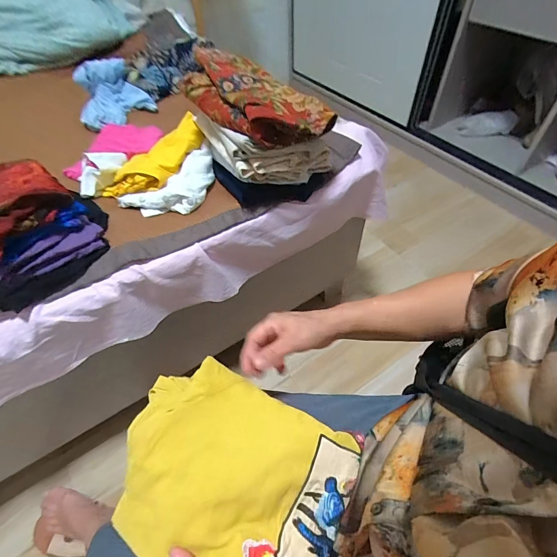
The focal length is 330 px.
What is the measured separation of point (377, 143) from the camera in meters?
0.722

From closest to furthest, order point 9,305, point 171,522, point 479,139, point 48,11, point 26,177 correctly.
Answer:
point 171,522
point 9,305
point 26,177
point 48,11
point 479,139

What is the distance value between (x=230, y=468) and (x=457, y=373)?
0.240 metres

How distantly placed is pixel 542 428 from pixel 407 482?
5.97 inches

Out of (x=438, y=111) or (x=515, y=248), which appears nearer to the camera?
(x=515, y=248)

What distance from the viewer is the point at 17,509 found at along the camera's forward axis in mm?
757

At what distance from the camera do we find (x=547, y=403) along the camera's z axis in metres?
0.198

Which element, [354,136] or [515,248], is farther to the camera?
[515,248]

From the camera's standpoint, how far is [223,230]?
611mm

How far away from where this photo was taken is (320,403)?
0.463 meters

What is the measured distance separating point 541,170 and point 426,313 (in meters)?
1.350

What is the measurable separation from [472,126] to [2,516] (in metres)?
2.104

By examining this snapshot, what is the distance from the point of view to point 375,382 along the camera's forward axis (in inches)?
38.06

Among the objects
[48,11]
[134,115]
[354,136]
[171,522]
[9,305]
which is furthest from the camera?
[48,11]

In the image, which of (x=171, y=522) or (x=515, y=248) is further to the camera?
(x=515, y=248)

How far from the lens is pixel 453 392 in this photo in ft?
0.919

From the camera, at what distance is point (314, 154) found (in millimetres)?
584

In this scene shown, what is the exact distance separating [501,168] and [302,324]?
57.64 inches

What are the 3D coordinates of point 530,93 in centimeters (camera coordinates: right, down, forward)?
(113.8, -83.6, 148.8)

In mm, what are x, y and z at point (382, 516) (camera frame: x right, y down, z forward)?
(91, 207, 286)

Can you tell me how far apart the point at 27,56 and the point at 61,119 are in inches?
14.11

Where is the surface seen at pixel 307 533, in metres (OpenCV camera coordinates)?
(0.029, 0.261, 0.337)

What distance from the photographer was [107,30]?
3.843ft
